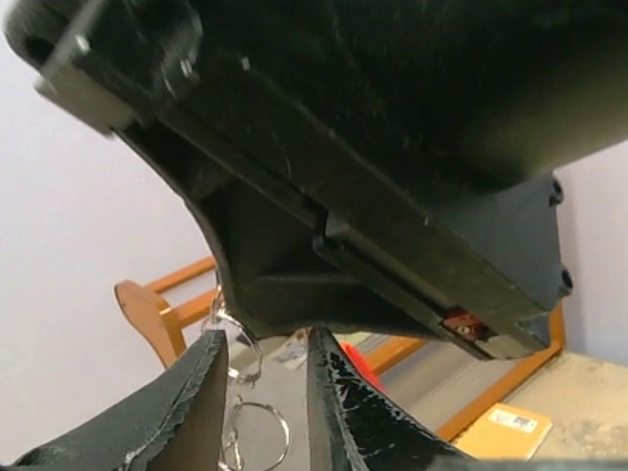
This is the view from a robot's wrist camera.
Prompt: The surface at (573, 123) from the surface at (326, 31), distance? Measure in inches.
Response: Roughly 1.2 in in a straight line.

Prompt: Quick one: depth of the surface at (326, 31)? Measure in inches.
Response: About 2.8 in.

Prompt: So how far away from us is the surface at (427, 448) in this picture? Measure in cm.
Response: The depth is 8.0 cm.

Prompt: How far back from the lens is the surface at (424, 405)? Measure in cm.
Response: 75.7 cm or so.

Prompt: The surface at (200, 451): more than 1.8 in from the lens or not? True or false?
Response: True

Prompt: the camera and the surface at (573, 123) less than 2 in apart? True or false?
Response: False

